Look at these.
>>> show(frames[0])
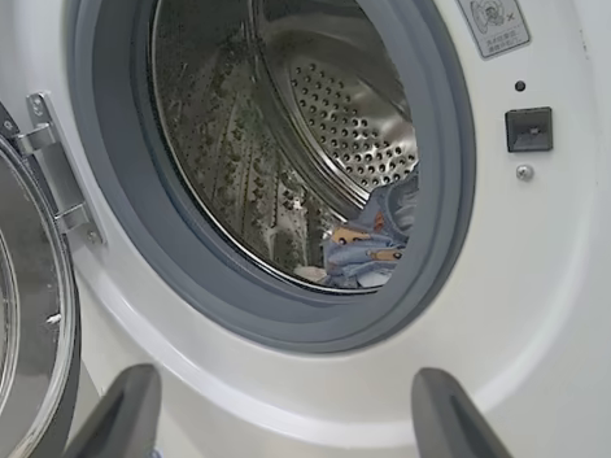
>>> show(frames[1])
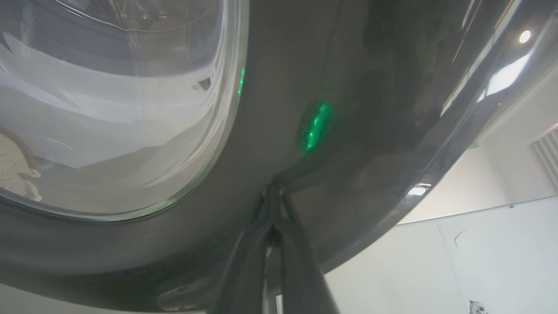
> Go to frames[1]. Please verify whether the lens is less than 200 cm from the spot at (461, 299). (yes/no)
yes
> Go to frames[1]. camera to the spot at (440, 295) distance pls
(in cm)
103.2 cm
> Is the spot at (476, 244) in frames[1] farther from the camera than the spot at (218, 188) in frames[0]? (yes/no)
yes
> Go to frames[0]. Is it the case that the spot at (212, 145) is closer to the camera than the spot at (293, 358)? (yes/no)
no
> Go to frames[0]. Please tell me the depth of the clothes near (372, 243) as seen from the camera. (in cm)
54.7 cm
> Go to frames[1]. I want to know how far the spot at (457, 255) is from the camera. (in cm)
111.6 cm
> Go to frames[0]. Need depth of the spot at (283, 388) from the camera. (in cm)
51.1 cm
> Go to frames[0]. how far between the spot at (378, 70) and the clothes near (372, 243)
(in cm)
21.4 cm
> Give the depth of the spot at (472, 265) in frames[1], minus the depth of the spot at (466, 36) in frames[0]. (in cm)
76.4 cm
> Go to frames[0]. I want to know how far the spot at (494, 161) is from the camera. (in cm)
33.7 cm
